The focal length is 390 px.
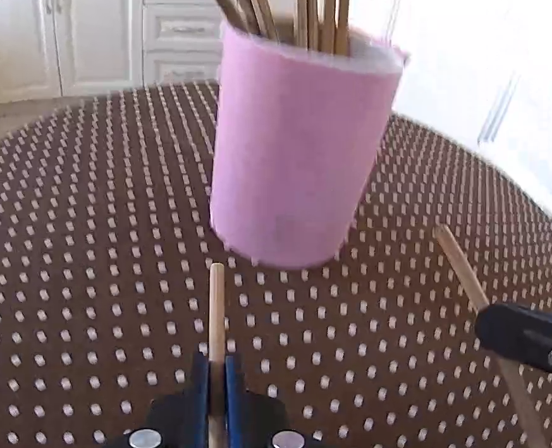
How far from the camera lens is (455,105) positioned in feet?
1.800

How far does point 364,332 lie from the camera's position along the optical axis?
18.5 centimetres

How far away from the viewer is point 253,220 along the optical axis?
0.190m

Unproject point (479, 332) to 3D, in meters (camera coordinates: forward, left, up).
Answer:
(0.127, -0.076, -0.037)

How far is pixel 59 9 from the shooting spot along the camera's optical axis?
1.318 meters

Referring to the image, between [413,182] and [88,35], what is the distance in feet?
5.464

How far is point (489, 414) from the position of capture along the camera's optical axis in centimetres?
16.2

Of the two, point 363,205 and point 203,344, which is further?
point 363,205

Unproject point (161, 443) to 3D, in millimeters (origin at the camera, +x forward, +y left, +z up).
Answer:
(68, 22, -44)

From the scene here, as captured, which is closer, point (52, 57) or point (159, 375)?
point (159, 375)

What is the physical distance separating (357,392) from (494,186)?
0.277 m

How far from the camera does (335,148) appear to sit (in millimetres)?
161

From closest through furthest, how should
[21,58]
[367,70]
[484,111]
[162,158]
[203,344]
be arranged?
[367,70]
[203,344]
[162,158]
[484,111]
[21,58]

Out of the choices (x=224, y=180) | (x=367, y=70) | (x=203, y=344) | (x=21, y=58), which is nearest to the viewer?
(x=367, y=70)

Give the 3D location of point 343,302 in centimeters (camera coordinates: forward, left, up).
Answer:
(19.6, -3.5, -3.9)

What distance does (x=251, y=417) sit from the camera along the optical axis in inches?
3.23

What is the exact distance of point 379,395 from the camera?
0.162 meters

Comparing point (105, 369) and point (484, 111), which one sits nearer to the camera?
point (105, 369)

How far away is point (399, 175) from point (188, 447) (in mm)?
280

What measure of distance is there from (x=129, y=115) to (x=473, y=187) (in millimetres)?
304

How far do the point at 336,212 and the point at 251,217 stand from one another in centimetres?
4.1

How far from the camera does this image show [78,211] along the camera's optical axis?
0.210 metres

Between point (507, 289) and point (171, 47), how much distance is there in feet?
5.585
